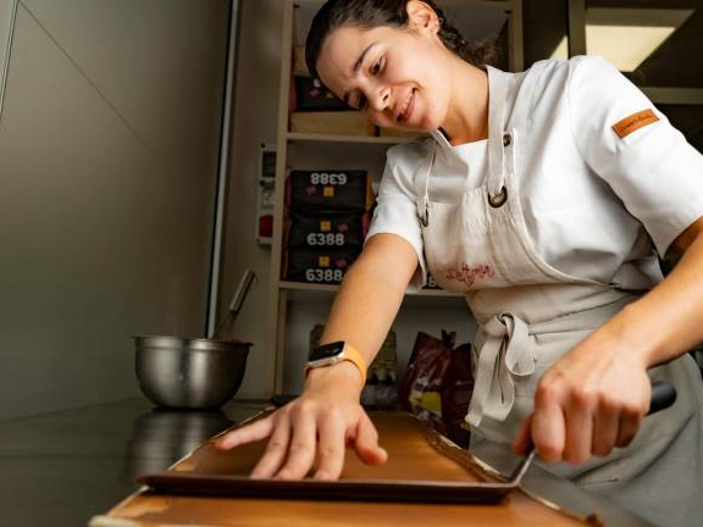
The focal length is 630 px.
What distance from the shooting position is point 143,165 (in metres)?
1.69

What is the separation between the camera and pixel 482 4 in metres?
1.94

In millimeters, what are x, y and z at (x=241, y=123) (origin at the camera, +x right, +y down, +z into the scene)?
(-446, -565, 2552)

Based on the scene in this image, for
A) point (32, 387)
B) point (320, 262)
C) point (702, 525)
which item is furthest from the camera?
point (320, 262)

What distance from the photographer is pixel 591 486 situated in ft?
2.71

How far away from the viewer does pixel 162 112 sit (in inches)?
72.7

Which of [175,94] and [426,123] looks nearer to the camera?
[426,123]

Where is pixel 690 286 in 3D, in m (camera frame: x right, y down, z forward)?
(0.30, 0.02, 0.56)

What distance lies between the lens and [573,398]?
0.48 m

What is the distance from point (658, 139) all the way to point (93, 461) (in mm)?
693

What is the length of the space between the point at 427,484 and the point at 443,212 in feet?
2.20

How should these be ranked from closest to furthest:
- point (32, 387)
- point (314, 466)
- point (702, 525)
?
point (314, 466) → point (702, 525) → point (32, 387)

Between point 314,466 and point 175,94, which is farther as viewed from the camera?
point 175,94

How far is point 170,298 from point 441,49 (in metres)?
1.30

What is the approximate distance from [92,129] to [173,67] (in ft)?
2.30

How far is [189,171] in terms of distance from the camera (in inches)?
83.9

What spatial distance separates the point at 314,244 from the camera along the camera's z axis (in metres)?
1.91

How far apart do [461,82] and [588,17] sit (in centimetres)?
208

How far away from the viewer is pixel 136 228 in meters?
1.64

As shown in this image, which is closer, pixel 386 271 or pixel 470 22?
pixel 386 271

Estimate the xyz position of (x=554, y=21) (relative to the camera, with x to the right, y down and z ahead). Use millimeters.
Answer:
(876, -1044, 2684)

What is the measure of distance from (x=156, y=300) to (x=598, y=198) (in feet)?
4.47

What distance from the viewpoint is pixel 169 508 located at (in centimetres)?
34
